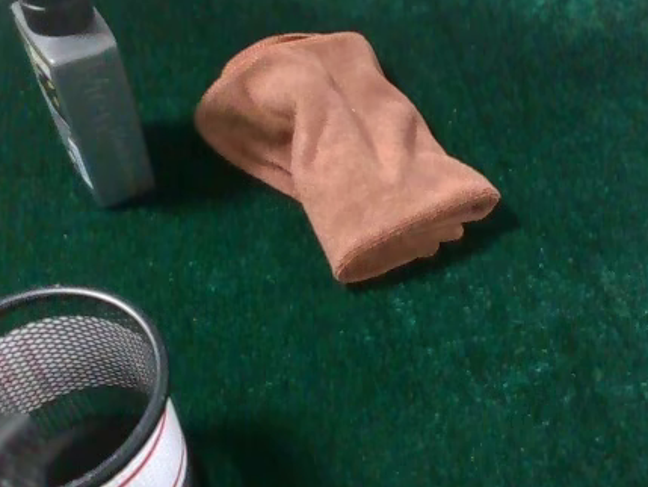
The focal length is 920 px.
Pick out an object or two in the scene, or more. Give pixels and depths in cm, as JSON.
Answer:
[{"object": "towel", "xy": [349, 153], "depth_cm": 48.2}]

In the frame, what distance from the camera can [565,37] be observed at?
0.59m

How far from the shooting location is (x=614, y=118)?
21.41 inches

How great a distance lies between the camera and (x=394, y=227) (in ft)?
1.48

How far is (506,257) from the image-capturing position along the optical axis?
1.572 feet

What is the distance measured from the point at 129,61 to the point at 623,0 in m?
0.33

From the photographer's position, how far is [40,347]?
0.37m

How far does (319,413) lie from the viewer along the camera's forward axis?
426 mm

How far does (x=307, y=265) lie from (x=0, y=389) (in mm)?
168

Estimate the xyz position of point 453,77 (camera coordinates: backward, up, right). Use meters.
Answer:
(-0.572, 0.104, 0.081)

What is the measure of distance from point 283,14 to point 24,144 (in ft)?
0.62

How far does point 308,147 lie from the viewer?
0.49m

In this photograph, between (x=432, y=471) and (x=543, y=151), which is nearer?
(x=432, y=471)

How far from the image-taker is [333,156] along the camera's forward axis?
0.48 meters

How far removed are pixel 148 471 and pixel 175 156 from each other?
24.5cm

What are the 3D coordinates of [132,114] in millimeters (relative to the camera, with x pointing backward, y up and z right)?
(-475, 66, -97)

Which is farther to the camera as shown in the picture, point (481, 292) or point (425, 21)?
point (425, 21)

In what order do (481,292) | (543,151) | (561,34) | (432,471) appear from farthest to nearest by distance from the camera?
(561,34) → (543,151) → (481,292) → (432,471)
